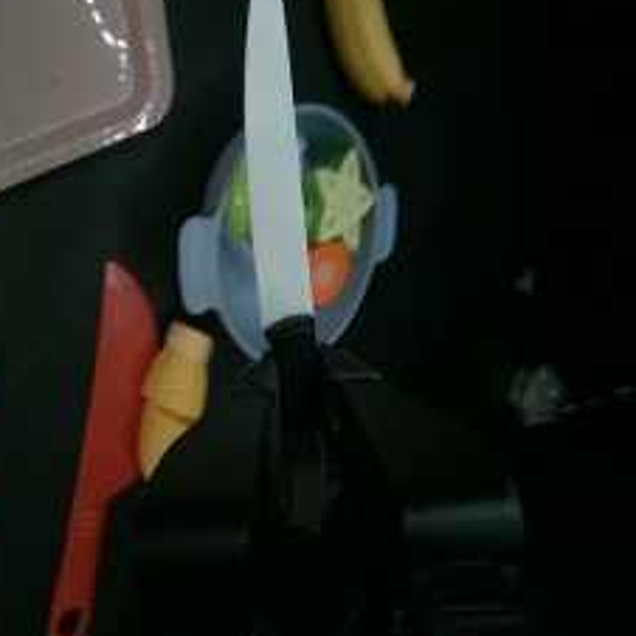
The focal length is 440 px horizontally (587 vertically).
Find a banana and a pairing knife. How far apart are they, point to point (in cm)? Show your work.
Banana: at (367, 29), depth ≈ 28.1 cm
Pairing knife: at (102, 443), depth ≈ 27.8 cm
Difference in the image plane ≈ 25.9 cm
Depth difference = 28.1 − 27.8 = 0.3 cm
Total distance = √(difference in the image plane² + depth difference²) = √(25.9² + 0.3²) = 25.9 cm
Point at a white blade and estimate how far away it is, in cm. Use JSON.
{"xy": [265, 128], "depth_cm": 11.5}
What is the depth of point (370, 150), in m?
0.349
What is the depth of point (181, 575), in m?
0.071
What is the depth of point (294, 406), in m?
0.125
